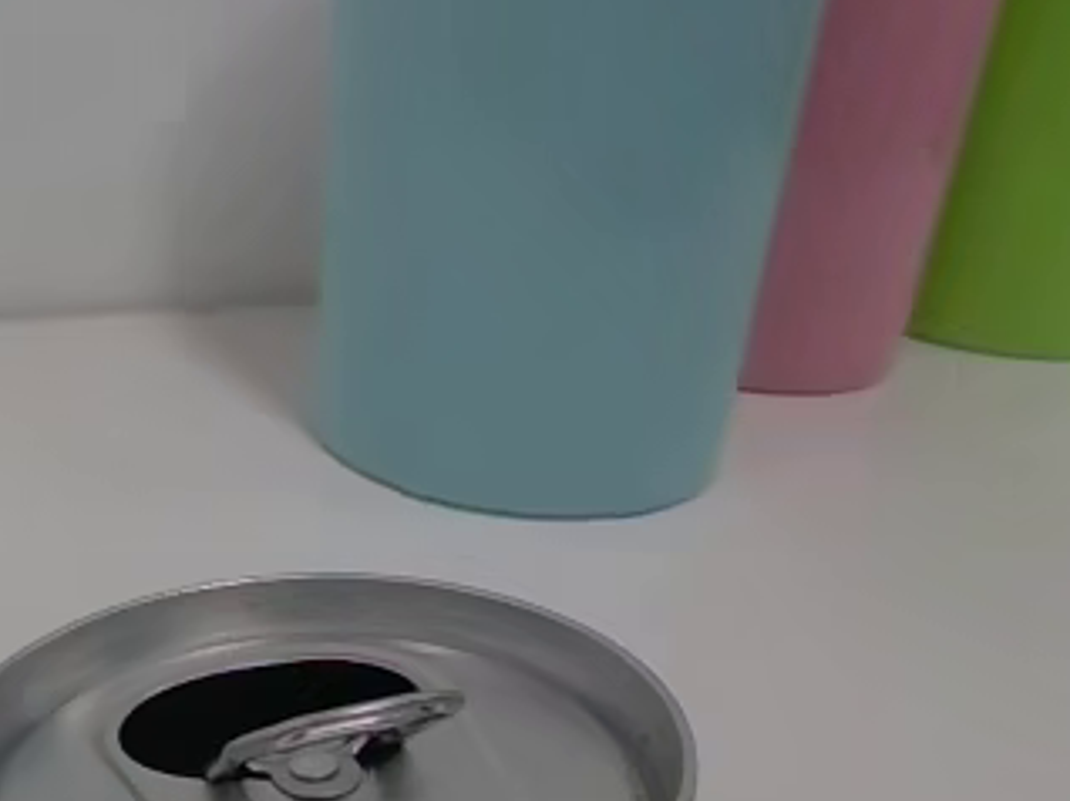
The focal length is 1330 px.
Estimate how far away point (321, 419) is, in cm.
47.3
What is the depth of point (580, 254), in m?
0.39
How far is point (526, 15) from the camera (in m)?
0.36
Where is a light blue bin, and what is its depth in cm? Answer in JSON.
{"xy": [573, 38], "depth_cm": 36.2}
